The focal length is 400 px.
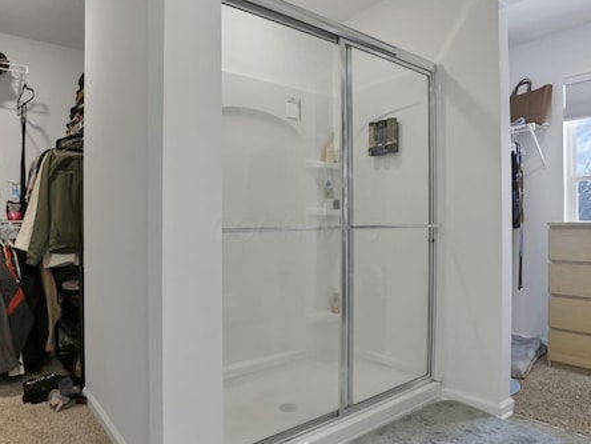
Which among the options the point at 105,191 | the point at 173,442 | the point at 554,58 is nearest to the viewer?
the point at 173,442

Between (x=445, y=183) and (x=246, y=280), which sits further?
(x=445, y=183)

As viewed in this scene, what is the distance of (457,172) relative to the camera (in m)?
2.32

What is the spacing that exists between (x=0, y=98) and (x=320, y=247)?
8.79 feet

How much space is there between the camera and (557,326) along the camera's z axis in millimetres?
2896

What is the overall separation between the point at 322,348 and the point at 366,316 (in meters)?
0.32

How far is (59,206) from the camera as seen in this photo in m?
2.50

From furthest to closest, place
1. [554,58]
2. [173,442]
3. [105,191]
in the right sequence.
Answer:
[554,58] > [105,191] > [173,442]

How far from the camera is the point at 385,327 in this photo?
7.83 ft

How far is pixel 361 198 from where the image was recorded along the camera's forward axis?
2194 millimetres

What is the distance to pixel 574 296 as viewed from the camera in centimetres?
283

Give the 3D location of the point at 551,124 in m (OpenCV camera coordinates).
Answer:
(2.10, -0.80, 3.33)

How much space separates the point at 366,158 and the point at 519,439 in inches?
61.7

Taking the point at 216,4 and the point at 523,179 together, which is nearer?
the point at 216,4

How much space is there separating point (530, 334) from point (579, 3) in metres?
2.53

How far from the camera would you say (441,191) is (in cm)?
240

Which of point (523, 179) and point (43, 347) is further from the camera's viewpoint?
point (523, 179)

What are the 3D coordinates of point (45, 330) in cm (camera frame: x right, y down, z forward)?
(-167, 72, 268)

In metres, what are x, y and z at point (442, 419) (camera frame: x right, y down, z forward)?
(0.75, 1.01, 2.06)

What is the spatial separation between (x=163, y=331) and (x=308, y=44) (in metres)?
1.54

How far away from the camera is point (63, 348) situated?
2712 mm

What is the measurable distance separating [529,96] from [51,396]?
405 centimetres

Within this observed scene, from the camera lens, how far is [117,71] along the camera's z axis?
1.79 metres
